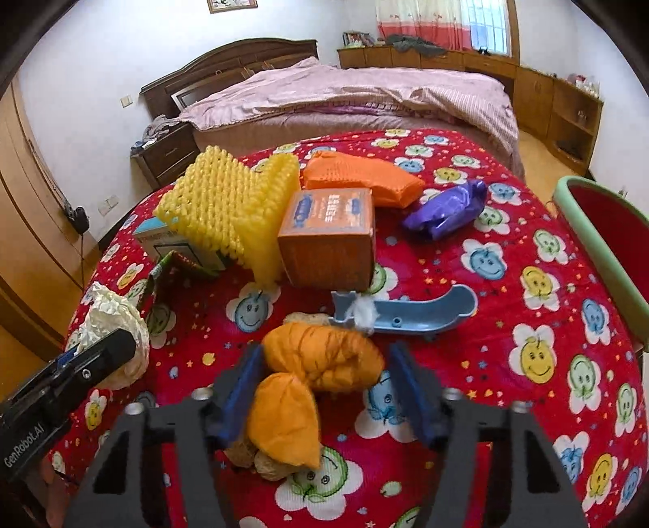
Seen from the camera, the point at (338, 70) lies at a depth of 172.0 cm.
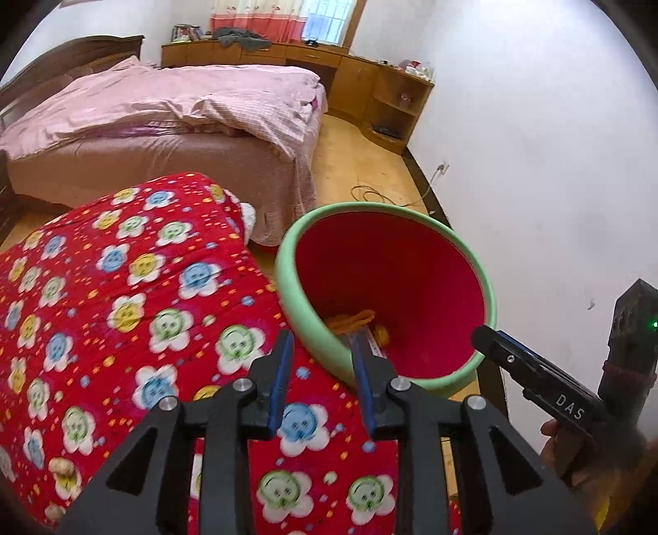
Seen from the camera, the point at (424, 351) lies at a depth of 33.6 cm.
